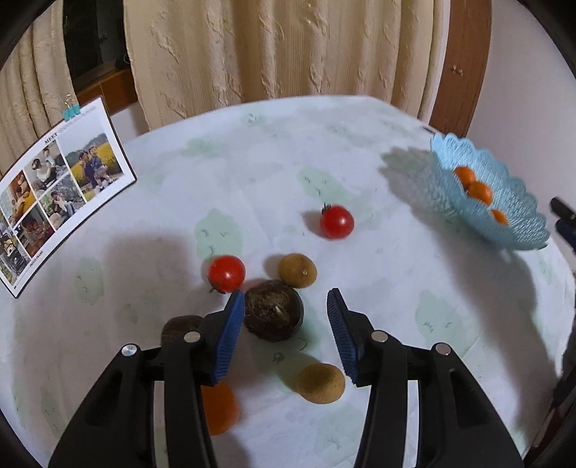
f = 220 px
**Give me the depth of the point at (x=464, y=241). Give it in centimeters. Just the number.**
18.3

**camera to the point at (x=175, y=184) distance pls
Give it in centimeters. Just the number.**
24.1

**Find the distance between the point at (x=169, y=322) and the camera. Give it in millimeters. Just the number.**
121

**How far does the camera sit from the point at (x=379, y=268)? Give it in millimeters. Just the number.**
167

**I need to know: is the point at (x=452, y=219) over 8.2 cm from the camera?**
yes

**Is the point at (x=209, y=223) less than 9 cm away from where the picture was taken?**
no

